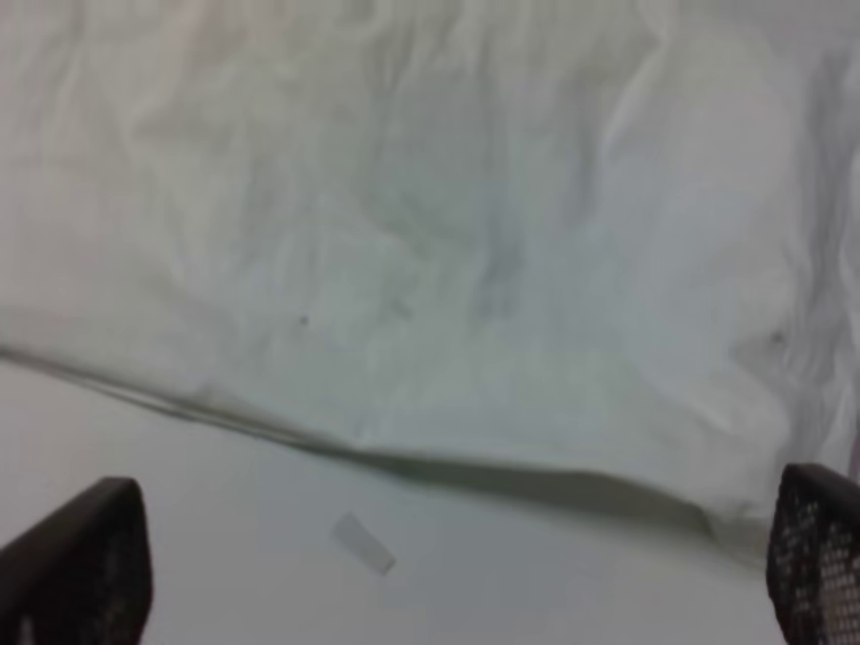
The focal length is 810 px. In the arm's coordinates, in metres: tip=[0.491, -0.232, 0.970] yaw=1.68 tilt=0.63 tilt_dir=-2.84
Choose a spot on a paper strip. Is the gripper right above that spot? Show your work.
Paper strip: at (363, 543)
Spot straight below the gripper: (517, 522)
Gap right in the picture ~ -0.068 m
Gap up in the picture ~ -0.009 m
Picture right, in the arm's axes = (cos(yaw), sin(yaw)) = (cos(1.68), sin(1.68)) = (-0.109, 0.994)
Picture up, in the arm's axes = (-sin(yaw), cos(yaw)) = (-0.994, -0.109)
Move = gap right * picture right + gap up * picture up = -0.068 * (-0.109, 0.994) + (-0.009) * (-0.994, -0.109) = (0.016, -0.067) m
Target = tip + move = (0.491, -0.232) + (0.016, -0.067) = (0.507, -0.299) m
Length of the move = sqrt(0.016**2 + (-0.067)**2) = 0.069 m
Lined up (within 0.02 m)? 0.069 >= 0.02, so no
